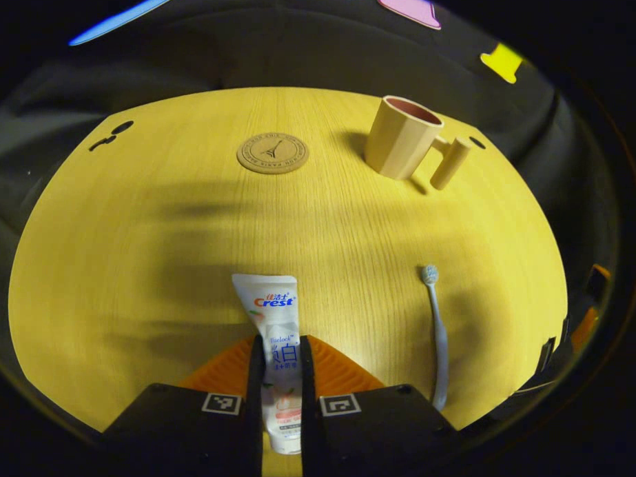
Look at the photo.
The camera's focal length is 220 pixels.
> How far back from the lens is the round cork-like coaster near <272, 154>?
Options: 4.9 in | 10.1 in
10.1 in
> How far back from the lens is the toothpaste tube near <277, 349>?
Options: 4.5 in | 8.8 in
4.5 in
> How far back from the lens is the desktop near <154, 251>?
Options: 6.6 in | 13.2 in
6.6 in
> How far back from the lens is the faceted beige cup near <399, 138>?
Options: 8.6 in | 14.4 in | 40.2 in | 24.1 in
8.6 in
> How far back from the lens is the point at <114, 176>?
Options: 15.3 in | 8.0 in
8.0 in
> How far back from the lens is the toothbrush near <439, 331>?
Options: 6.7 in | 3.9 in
6.7 in
